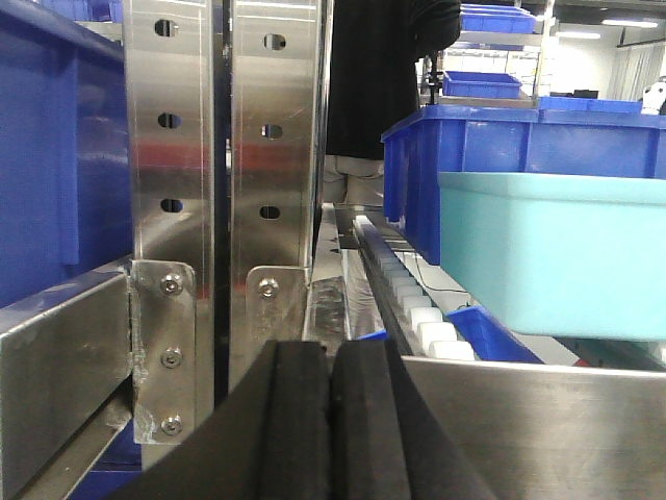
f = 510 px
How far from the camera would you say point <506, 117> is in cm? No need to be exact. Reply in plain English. I'd estimate 53 cm.
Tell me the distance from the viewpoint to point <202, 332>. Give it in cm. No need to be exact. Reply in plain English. Roughly 31 cm.
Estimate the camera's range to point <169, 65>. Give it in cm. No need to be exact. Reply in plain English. Estimated at 28 cm.
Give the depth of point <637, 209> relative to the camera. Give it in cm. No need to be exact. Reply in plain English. 34 cm from the camera.
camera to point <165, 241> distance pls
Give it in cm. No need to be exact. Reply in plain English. 31 cm or so.
